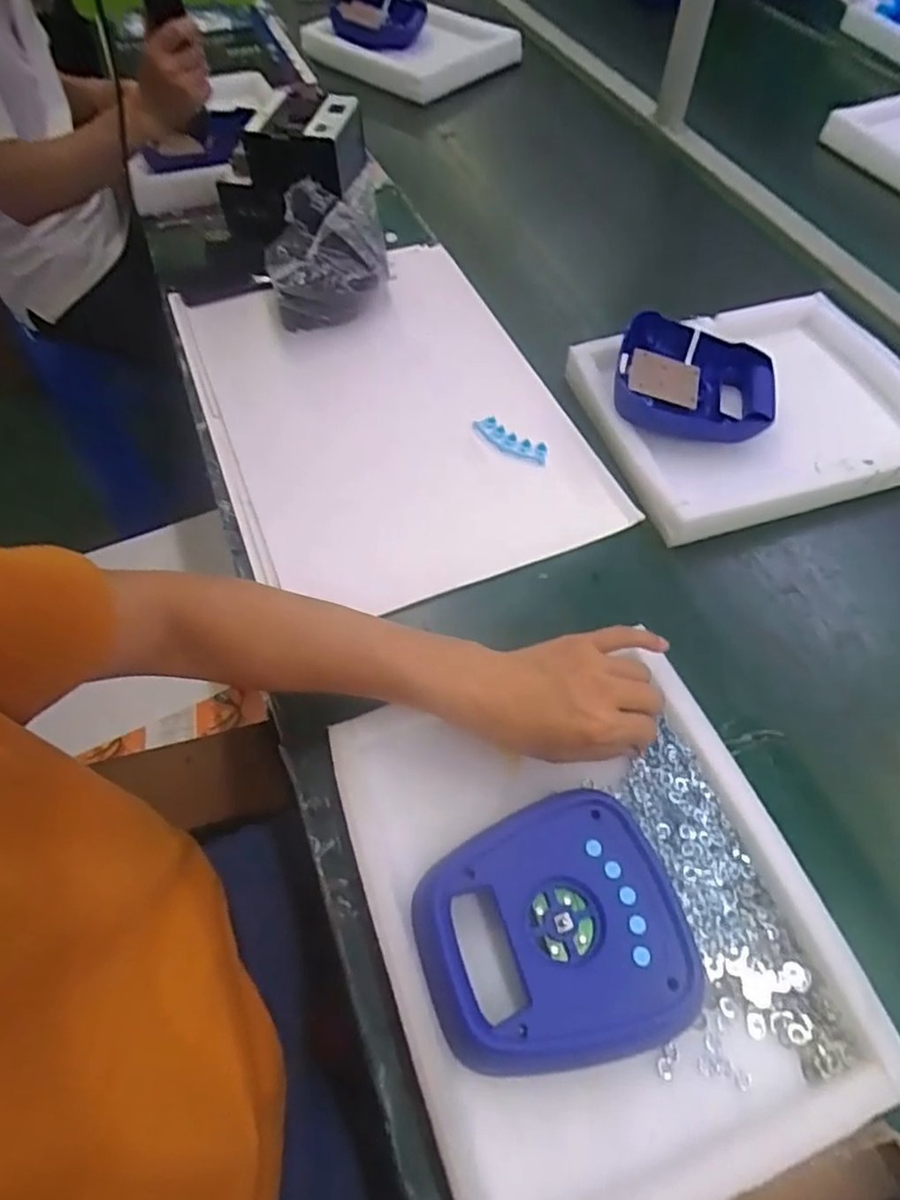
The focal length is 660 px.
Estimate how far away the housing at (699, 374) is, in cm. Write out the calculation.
Opposite edges: (614, 376), (775, 376)
True span: about 18.5 cm
Span in pixels = 775 - 614 = 161 px
Distance = focal length * true span / span in pixels = 660 * 18.5 / 161 = 75.8 cm
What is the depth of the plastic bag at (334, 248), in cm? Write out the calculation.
Opposite edges: (306, 178), (335, 327)
True span: about 19.3 cm
Span in pixels = sqrt((335 - 306)^2 + (327 - 178)^2) = 152 px
Distance = focal length * true span / span in pixels = 660 * 19.3 / 152 = 83.8 cm
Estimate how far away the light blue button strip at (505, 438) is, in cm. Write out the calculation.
Opposite edges: (472, 423), (546, 461)
True span: about 9.5 cm
Span in pixels = sqrt((546 - 472)^2 + (461 - 423)^2) = 83 px
Distance = focal length * true span / span in pixels = 660 * 9.5 / 83 = 75.5 cm
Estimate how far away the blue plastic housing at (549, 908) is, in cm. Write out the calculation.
Opposite edges: (517, 811), (610, 1062)
True span: about 18.2 cm
Span in pixels = sqrt((610 - 517)^2 + (1062 - 811)^2) = 268 px
Distance = focal length * true span / span in pixels = 660 * 18.2 / 268 = 44.8 cm
